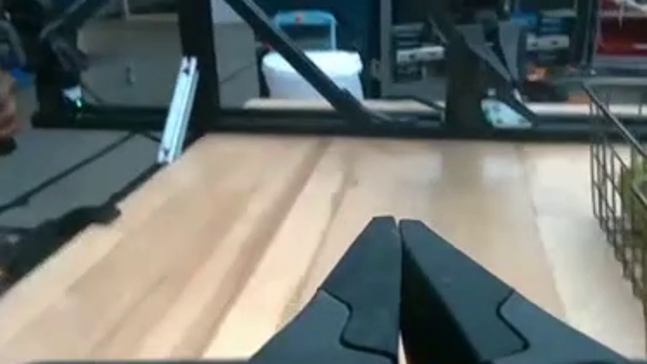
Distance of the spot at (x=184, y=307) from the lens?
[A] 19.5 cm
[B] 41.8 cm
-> B
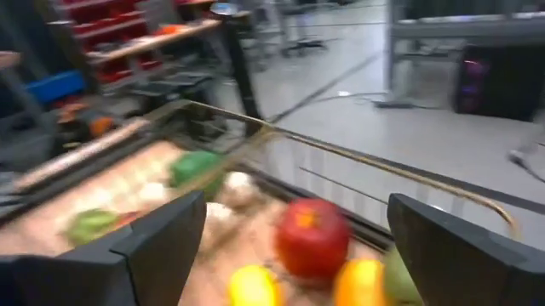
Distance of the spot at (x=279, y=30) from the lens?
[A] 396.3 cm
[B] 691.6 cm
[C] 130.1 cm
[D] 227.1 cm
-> A
